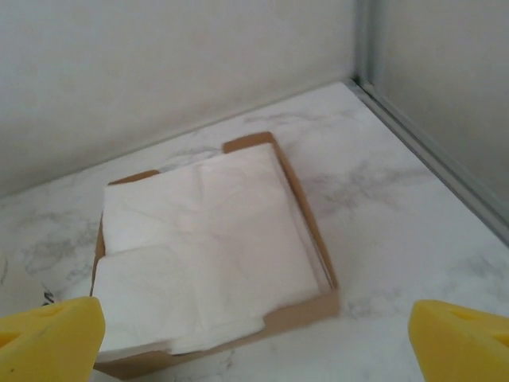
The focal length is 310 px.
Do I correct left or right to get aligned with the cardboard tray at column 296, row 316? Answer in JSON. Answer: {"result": "right"}
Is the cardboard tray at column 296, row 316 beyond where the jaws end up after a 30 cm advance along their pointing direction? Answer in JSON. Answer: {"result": false}
